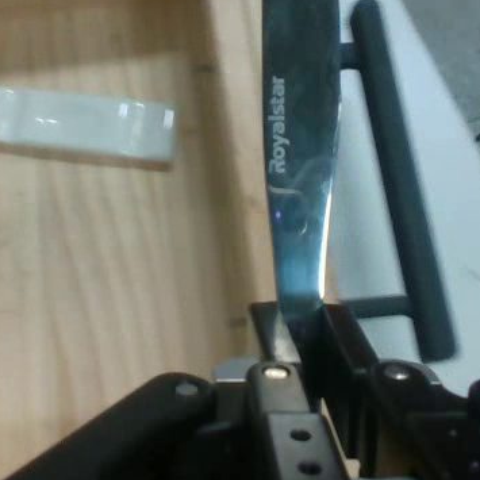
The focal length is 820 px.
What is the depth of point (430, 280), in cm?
38.6
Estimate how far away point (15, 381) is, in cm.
40.7
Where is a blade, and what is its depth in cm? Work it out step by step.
Position in the image: (302, 3)
Edge pixels: (264, 117), (338, 117)
Size in the image = 338 - 264 = 74 px
Physical size ≈ 1.5 cm
Depth = focal length · physical size / size in the image = 820 · 1.5 / 74 = 16.6 cm
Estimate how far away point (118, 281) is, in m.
0.417
